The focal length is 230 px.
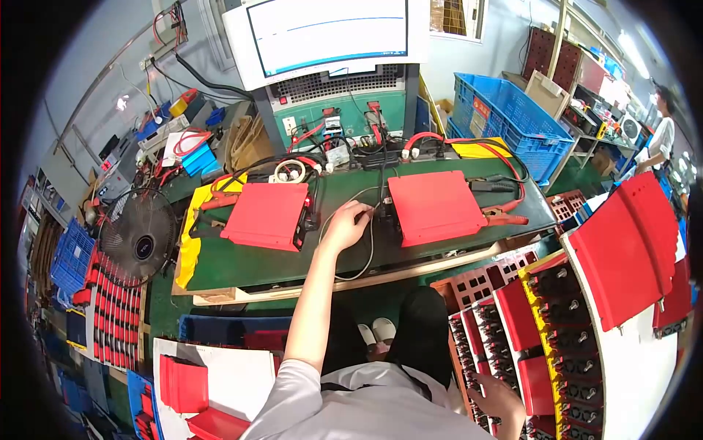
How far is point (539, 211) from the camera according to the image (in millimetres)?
524

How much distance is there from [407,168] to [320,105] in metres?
0.38

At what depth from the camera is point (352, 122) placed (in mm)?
783

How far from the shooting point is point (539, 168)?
75.1 centimetres

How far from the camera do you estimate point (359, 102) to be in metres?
0.69

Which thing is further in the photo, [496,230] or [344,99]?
[344,99]

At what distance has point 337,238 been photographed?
0.46 metres

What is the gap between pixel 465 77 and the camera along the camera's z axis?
0.84 metres

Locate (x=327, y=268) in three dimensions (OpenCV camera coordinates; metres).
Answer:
(-0.067, 0.067, 0.446)

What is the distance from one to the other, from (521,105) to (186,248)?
63.30 inches

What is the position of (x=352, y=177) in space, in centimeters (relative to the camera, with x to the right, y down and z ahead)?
(-2.3, -15.8, 61.1)

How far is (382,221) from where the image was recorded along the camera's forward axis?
0.51 m

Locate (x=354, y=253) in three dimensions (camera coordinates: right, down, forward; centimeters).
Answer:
(-1.5, 4.1, 50.1)

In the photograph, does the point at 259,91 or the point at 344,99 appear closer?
the point at 259,91

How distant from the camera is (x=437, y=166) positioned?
63.7 cm

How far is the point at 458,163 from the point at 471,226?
0.30 m

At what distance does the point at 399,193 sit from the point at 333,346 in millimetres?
536

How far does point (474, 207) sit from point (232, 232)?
22.51 inches

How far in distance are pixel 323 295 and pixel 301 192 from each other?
0.25m

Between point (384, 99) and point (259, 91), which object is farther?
point (384, 99)

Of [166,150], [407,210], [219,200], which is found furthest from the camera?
[166,150]

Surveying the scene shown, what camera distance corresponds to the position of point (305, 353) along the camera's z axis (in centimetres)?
37.3

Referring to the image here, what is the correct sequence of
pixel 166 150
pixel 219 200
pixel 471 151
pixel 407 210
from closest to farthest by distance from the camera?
pixel 407 210
pixel 219 200
pixel 471 151
pixel 166 150
